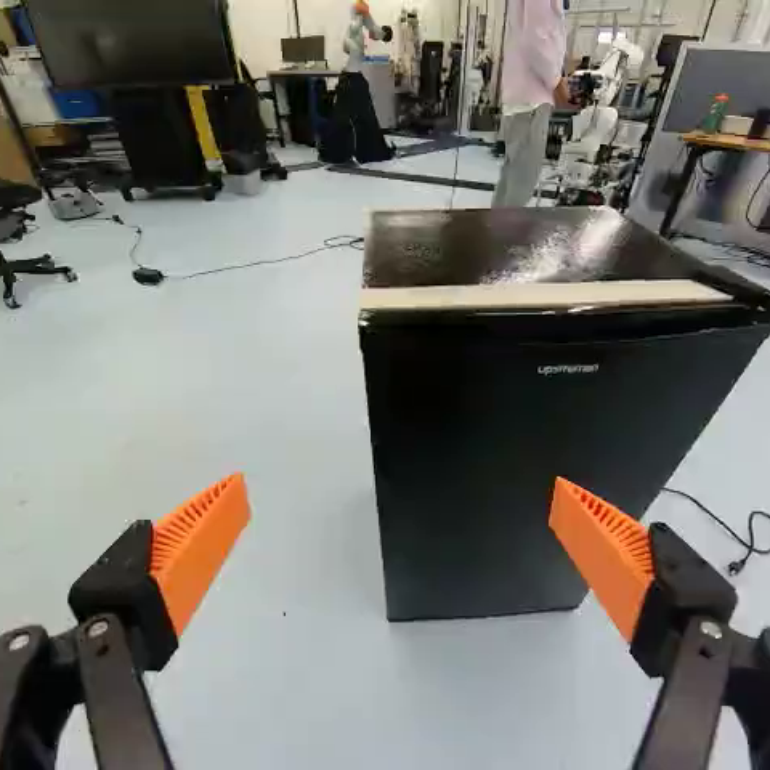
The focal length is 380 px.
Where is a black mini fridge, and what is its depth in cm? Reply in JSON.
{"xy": [543, 344], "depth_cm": 42.2}
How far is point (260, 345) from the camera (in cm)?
183.5
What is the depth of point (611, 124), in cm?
237.0
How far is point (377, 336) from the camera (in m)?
0.414
